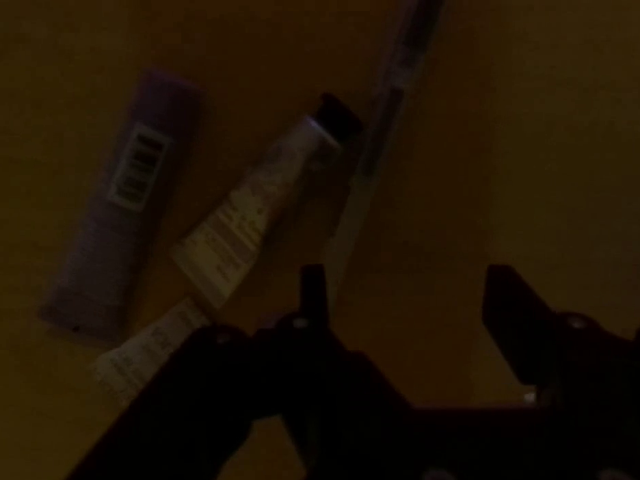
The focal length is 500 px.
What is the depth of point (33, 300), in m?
0.18
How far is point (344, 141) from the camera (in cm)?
16.9
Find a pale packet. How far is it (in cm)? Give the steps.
Location: (152, 349)
Endpoints: (106, 387), (194, 301)
Size in pixels = √((194 − 106)² + (387 − 301)²) = 123 px
True size ≈ 4.7 cm
Depth = focal length × true size ÷ size in pixels = 500 × 4.7 ÷ 123 = 19.1 cm
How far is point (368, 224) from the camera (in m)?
0.18
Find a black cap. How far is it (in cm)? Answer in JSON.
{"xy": [338, 119], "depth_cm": 16.0}
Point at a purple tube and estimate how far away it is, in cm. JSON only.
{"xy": [113, 225], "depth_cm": 15.9}
